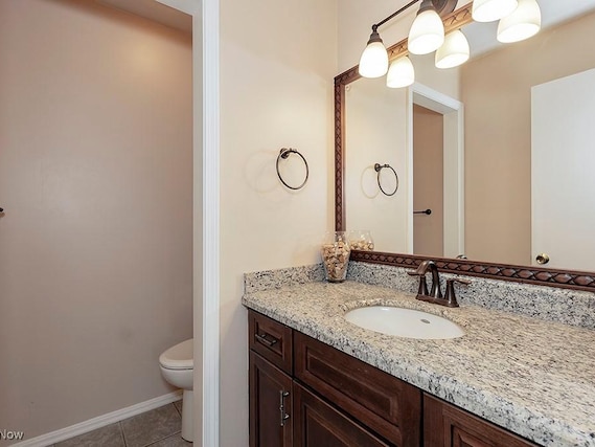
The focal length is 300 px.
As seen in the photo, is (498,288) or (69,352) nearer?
(498,288)

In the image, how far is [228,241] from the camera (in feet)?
4.04

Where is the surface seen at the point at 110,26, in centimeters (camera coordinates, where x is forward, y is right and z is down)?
(186, -116, -122)

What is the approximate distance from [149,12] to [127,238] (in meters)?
1.44

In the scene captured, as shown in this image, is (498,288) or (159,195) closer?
(498,288)

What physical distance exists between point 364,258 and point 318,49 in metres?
1.10

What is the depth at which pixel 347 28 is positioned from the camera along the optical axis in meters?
1.56

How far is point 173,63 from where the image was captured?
209cm

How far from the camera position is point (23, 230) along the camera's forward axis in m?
1.62

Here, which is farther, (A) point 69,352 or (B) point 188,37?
(B) point 188,37

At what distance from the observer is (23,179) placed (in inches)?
63.8

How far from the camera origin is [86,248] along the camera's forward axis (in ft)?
5.90

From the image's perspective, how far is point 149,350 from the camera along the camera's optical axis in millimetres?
2006

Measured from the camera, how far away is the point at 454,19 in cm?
111

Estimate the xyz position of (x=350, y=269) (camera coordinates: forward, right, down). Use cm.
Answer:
(154, 28, 24)

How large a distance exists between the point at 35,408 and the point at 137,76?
202 cm

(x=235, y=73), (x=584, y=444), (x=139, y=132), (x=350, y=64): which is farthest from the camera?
(x=139, y=132)

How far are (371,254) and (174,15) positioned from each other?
196 centimetres

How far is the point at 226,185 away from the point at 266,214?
0.72 ft

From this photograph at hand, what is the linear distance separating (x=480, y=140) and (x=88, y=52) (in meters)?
2.17

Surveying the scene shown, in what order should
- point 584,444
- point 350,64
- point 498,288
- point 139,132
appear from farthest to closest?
1. point 139,132
2. point 350,64
3. point 498,288
4. point 584,444

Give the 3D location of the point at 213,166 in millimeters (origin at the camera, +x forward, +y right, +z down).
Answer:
(1189, -332, -225)

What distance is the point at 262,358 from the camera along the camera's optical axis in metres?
1.15
